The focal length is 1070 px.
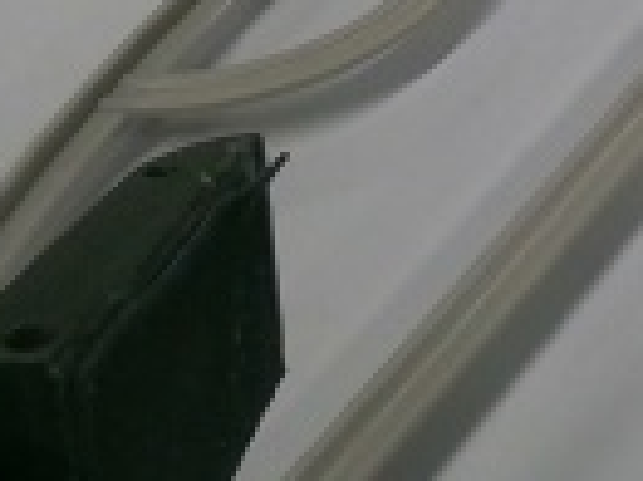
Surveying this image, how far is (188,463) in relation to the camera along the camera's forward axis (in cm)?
8.5

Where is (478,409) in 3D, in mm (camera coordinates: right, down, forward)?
(28, 29, 187)

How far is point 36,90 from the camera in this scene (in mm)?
236

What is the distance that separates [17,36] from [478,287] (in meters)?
0.117

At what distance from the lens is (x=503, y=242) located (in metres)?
0.200

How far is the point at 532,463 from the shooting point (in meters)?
0.181

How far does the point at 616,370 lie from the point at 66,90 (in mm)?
127

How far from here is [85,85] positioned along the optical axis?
21.8 centimetres

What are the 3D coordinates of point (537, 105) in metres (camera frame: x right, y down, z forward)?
(0.044, -0.028, 0.215)

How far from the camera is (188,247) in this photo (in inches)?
3.27

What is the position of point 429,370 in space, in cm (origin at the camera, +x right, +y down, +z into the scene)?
(1.9, 2.2, 18.7)

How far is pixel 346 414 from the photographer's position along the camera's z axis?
18.5 centimetres

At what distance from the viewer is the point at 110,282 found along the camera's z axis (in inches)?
3.03

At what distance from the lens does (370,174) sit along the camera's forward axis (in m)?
0.213

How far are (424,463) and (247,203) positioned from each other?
104 millimetres
